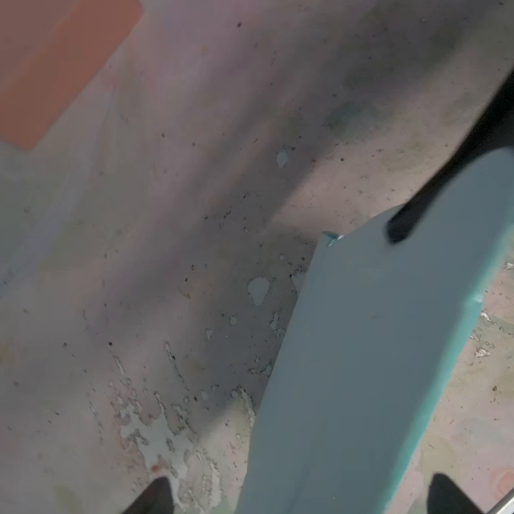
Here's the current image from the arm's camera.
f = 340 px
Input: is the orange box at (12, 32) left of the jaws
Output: yes
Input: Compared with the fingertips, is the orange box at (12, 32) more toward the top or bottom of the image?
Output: top
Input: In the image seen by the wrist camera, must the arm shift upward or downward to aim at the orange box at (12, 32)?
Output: up
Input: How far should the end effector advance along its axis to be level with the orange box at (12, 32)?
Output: roughly 0.241 m
